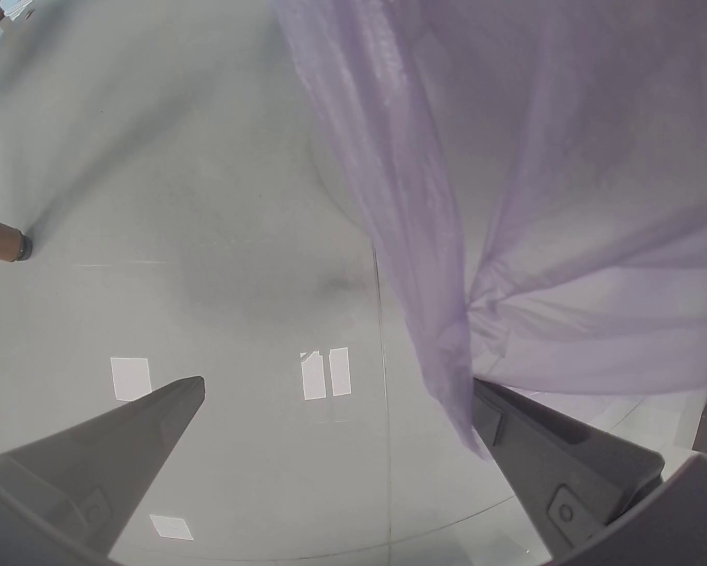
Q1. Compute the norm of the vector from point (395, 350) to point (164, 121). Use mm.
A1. about 266 mm

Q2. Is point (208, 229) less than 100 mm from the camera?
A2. no

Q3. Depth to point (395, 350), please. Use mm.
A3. about 213 mm

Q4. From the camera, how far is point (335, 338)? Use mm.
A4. about 204 mm

